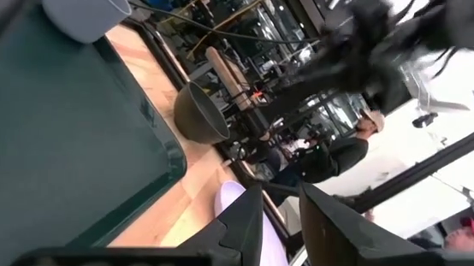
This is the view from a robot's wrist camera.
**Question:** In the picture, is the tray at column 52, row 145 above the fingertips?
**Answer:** yes

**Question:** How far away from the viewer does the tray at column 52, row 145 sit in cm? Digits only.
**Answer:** 28.2

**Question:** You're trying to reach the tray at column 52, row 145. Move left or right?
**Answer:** left

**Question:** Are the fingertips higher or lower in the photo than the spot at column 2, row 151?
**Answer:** lower

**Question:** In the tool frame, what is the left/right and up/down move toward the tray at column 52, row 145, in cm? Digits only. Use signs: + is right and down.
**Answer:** -22.3, 3.9

